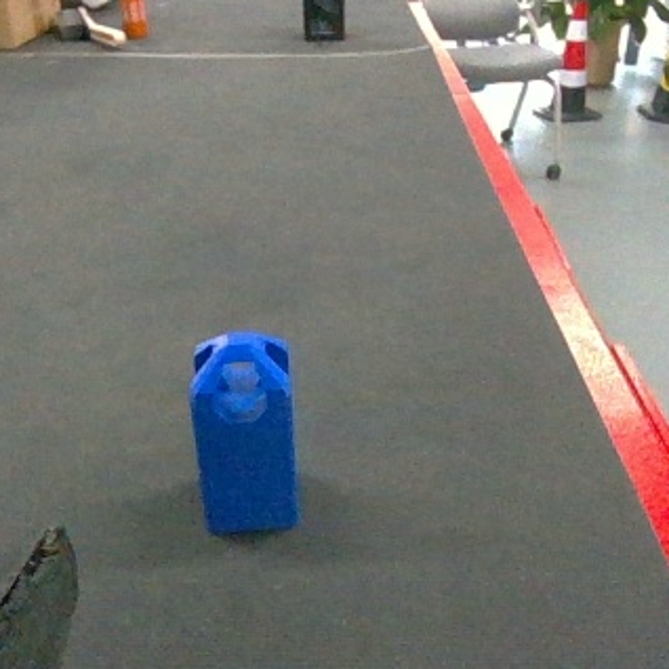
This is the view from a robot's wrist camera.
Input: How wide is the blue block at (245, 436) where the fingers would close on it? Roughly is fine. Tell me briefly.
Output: Close to 0.05 metres.
